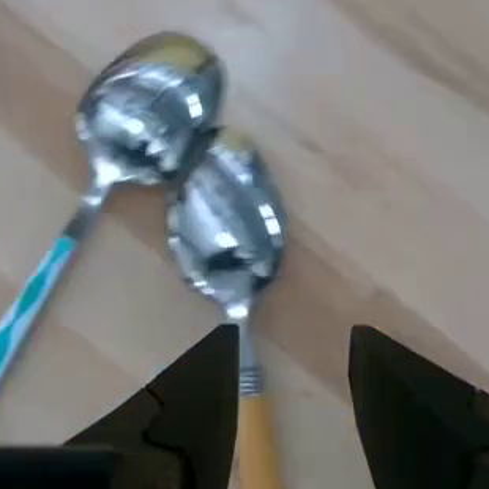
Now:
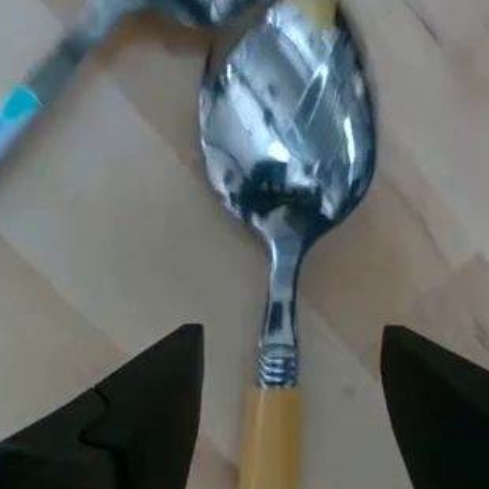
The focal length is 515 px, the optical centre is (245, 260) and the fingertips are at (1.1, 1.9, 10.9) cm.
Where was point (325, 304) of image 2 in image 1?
[276, 336]
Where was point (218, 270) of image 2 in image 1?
[197, 328]
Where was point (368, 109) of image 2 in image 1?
[275, 199]
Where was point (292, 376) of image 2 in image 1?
[260, 387]
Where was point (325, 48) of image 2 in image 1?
[243, 161]
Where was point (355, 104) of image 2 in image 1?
[266, 195]
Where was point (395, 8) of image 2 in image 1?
[284, 138]
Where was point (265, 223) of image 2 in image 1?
[222, 289]
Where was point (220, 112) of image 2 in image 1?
[184, 214]
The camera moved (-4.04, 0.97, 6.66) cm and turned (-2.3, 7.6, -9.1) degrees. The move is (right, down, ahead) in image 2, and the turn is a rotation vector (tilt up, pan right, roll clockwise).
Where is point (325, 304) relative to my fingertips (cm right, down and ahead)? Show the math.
In image 1: (276, 336)
Lens distortion: small
With the camera's turn undone = (276, 336) rotated by (2.3, -7.6, 9.1) degrees = (197, 314)
Shift in x = 197 − 325 = -128 px
Pixels from centre = 197 − 245 = -48 px
Depth = (focal length × move right − pixels from centre × move ahead) / shift = (515 × (-4.04) − (-48) × 6.66) / (-128) = (-2080.6 − (-319.68)) / (-128) = -1760.92 / (-128) = 13.8 cm
Right of the camera = (x − centre x) × depth / focal length = (325 − 245) × 13.8 / 515 = 2.1 cm
Down from the camera = (y − centre y) × depth / focal length = (304 − 260) × 13.8 / 515 = 1.2 cm
From the fingertips = (right, down, depth) − fingertips = (2.1, 1.2, 13.8) − (1.1, 1.9, 10.9) = (1.0, -0.7, 2.9) cm
Is that point where the fingertips would close? no
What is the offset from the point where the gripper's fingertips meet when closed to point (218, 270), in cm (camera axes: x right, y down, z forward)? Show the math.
In image 1: (197, 328)
Lens distortion: small
With the camera's turn undone = (197, 328) rotated by (2.3, -7.6, 9.1) degrees = (119, 294)
Shift in x = 119 − 218 = -99 px
Pixels from centre = 119 − 245 = -126 px
Depth = (focal length × move right − pixels from centre × move ahead) / shift = (515 × (-4.04) − (-126) × 6.66) / (-99) = (-2080.6 − (-839.16)) / (-99) = -1241.44 / (-99) = 12.5 cm
Right of the camera = (x − centre x) × depth / focal length = (218 − 245) × 12.5 / 515 = -0.7 cm
Down from the camera = (y − centre y) × depth / focal length = (270 − 260) × 12.5 / 515 = 0.2 cm
From the fingertips = (right, down, depth) − fingertips = (-0.7, 0.2, 12.5) − (1.1, 1.9, 10.9) = (-1.8, -1.7, 1.6) cm
Is that point where the fingertips would close? no
